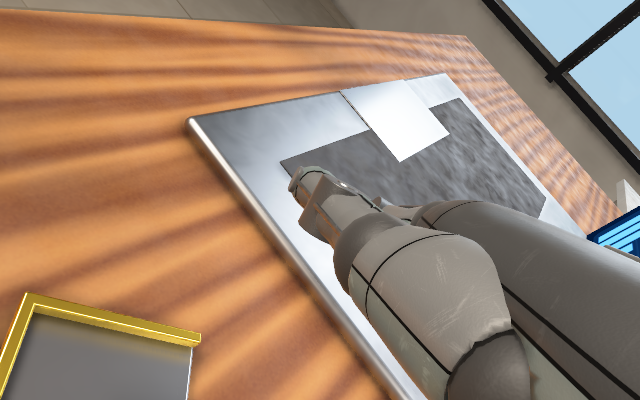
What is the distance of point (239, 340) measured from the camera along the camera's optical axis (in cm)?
35.9

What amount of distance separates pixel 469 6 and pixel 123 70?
2.930 m

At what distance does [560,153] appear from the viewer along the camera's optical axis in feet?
5.041

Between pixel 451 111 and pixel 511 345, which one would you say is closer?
pixel 511 345

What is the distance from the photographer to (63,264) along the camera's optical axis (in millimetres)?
309

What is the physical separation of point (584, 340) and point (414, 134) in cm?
72.4

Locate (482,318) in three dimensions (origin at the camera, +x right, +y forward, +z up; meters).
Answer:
(0.030, 0.086, -0.022)

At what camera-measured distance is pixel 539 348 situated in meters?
0.075

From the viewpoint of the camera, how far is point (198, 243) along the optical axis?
38.9cm

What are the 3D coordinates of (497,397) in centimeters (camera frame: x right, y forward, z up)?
(3.0, 7.8, -3.3)

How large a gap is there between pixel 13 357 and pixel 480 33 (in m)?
3.148

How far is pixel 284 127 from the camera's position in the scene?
54.2 cm

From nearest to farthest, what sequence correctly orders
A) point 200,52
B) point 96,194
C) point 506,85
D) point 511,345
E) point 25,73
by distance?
point 511,345, point 96,194, point 25,73, point 200,52, point 506,85

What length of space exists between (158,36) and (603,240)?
93.3cm

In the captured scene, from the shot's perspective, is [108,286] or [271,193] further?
[271,193]

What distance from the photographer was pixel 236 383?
0.336 metres

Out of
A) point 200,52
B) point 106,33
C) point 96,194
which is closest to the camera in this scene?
point 96,194

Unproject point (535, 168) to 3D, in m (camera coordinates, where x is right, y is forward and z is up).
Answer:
(0.562, 1.221, 0.082)

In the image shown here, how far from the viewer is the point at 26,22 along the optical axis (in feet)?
1.353

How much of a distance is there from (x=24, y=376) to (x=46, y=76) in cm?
25.2

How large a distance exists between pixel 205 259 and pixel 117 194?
3.36 inches

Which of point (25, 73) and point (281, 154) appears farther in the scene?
point (281, 154)

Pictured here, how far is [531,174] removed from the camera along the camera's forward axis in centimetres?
109.3
